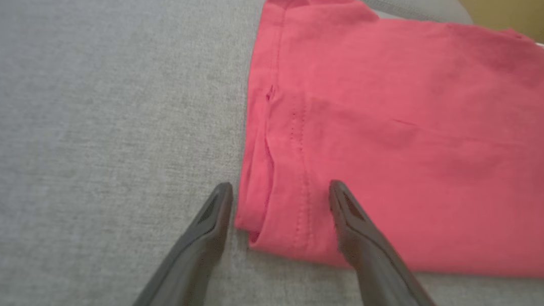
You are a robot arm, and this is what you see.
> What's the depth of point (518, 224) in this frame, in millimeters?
Roughly 116 mm
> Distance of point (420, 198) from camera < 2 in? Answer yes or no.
No
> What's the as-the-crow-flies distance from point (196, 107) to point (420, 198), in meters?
Roughly 0.118 m
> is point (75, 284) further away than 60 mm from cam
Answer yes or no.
Yes
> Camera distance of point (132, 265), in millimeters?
Roughly 81 mm
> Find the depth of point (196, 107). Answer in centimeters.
Roughly 12.6 cm
